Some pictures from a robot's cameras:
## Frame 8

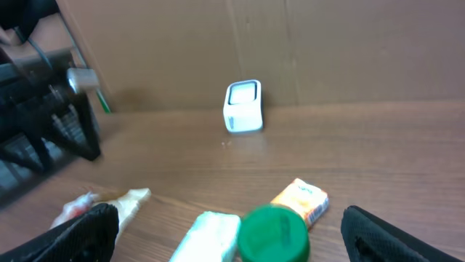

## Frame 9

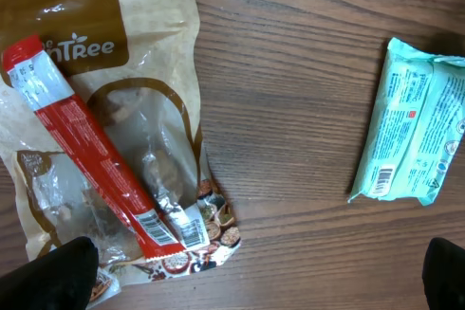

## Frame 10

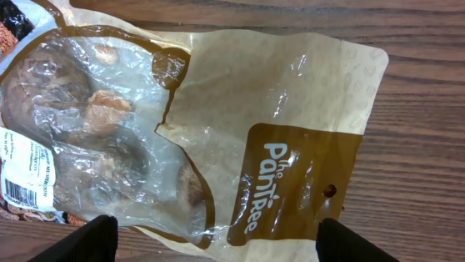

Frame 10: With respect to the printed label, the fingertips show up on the right side of the frame.
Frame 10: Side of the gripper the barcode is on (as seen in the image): left
